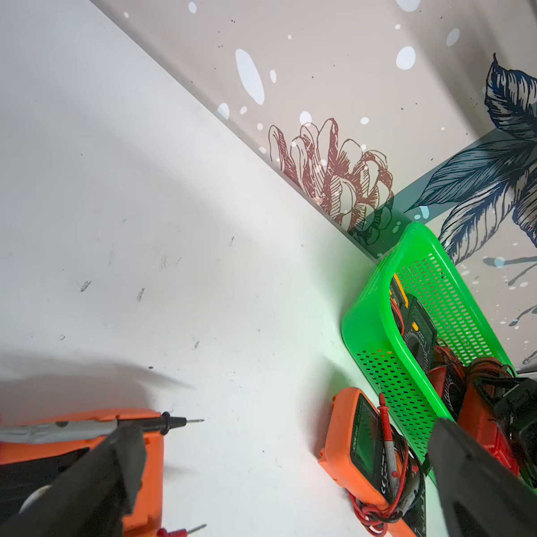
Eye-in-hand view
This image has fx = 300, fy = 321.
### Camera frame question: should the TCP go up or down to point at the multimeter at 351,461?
Down

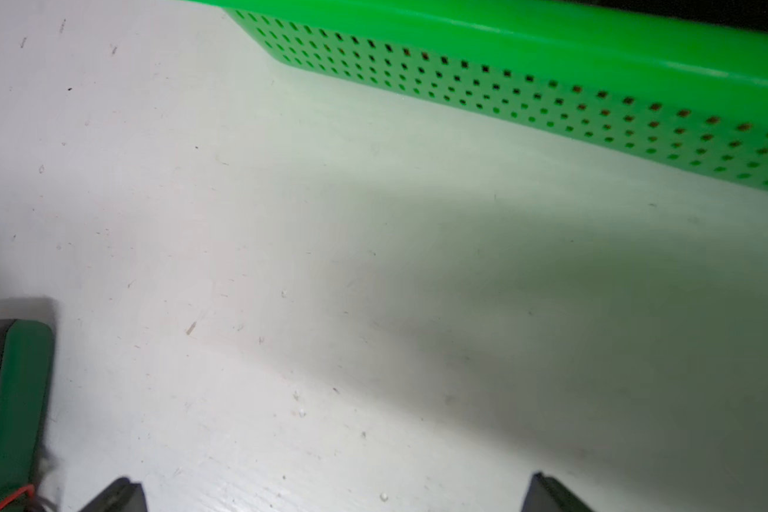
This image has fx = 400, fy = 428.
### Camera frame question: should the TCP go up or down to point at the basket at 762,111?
Up

